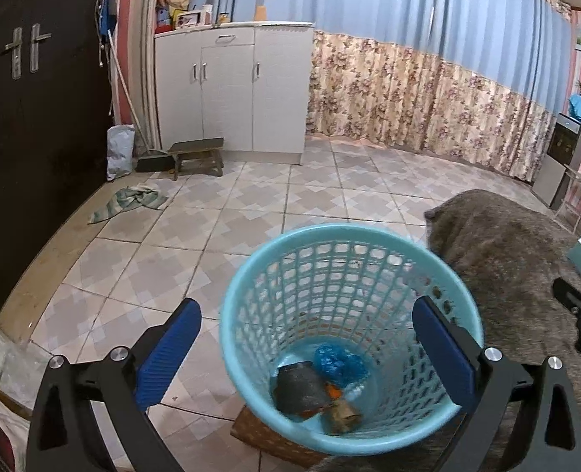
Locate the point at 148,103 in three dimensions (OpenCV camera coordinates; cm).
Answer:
(-92.4, -83.6, 133.2)

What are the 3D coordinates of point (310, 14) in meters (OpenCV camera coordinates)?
(0.121, -1.690, 1.448)

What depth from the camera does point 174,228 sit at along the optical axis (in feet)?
3.582

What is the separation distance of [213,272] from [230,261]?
0.082 meters

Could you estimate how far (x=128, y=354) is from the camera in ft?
0.211

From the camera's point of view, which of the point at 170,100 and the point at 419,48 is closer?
the point at 170,100

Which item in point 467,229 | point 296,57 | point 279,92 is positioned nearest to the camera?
point 467,229

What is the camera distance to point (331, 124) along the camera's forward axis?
2.059m

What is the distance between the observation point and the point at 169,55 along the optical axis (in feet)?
3.890

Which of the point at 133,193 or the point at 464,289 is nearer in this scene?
the point at 464,289

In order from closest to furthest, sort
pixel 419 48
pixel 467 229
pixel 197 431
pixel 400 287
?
1. pixel 400 287
2. pixel 467 229
3. pixel 197 431
4. pixel 419 48

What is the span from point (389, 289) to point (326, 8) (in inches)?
83.16

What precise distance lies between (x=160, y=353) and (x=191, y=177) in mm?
1558

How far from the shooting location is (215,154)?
147.6 centimetres

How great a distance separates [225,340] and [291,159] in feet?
5.197

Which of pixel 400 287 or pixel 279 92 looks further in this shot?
pixel 279 92

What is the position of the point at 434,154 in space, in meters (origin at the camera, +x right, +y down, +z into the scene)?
(1.370, -0.780, 2.130)

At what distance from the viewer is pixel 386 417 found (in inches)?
9.97

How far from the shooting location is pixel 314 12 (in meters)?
1.438

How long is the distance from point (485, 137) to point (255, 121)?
7.296ft

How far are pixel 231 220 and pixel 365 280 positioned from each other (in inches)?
35.65

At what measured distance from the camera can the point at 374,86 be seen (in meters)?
1.808

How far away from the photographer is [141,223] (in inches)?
43.38
